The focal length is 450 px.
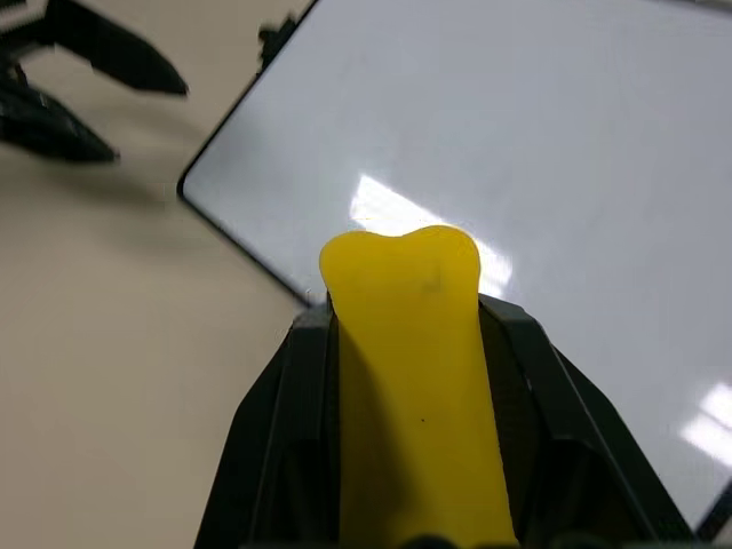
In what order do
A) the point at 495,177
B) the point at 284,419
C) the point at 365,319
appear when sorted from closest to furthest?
the point at 284,419
the point at 365,319
the point at 495,177

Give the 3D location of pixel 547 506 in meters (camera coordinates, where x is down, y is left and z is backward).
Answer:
(0.034, -0.028, -0.066)

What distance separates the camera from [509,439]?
7.6cm

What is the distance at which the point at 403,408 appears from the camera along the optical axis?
0.086 meters

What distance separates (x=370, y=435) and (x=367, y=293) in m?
0.028

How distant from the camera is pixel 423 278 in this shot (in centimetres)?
9.5

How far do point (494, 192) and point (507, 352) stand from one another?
0.111 m

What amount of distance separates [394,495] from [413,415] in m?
0.014

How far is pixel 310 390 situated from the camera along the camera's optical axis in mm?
67

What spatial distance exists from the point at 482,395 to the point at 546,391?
0.021 m

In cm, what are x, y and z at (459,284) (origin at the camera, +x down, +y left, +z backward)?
(0.2, -2.1, -9.5)

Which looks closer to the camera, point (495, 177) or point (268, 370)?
point (268, 370)

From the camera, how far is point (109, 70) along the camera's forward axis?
22.9 centimetres

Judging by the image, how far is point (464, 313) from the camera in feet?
0.301

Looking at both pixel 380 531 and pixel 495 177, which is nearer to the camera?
pixel 380 531

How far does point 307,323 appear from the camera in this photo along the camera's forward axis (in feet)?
0.287

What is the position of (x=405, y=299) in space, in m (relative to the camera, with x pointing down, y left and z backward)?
(0.005, -0.009, -0.093)

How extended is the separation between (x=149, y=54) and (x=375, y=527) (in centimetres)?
23.8

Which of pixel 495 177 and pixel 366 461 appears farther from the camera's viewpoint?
pixel 495 177

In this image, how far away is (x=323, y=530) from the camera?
65 mm

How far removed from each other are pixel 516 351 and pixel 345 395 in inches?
1.29

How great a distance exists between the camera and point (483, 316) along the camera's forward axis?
0.298 feet

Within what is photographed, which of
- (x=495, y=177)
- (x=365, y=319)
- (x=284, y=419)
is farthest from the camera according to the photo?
(x=495, y=177)
